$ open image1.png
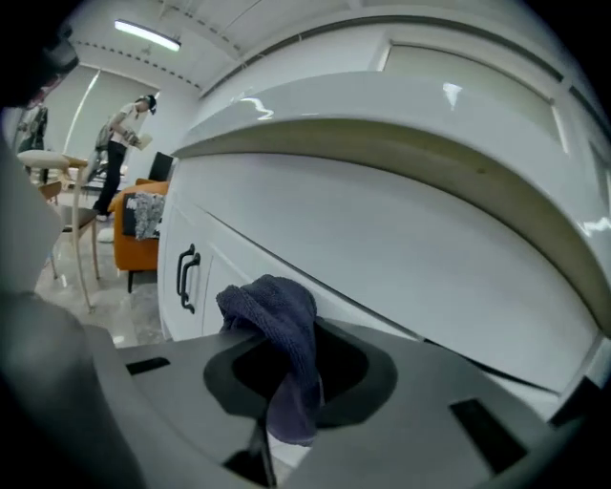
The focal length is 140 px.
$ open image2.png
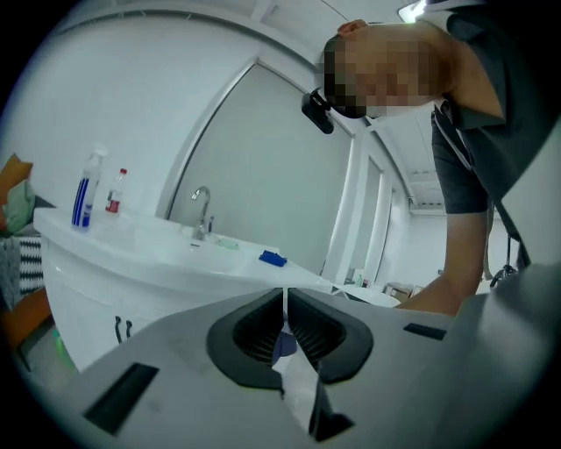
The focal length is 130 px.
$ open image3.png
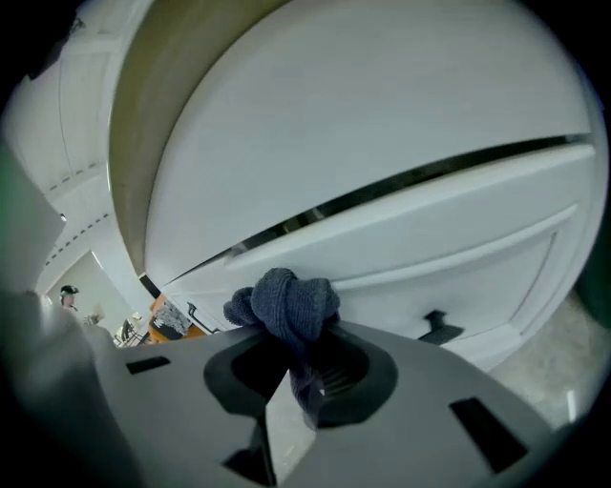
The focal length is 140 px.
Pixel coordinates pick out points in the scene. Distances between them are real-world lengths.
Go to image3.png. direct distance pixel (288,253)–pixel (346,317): 7.4 cm.
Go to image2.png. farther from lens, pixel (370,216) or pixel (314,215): Pixel (370,216).
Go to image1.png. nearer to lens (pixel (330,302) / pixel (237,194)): Pixel (330,302).
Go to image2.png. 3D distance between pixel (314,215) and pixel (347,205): 46.7 cm.
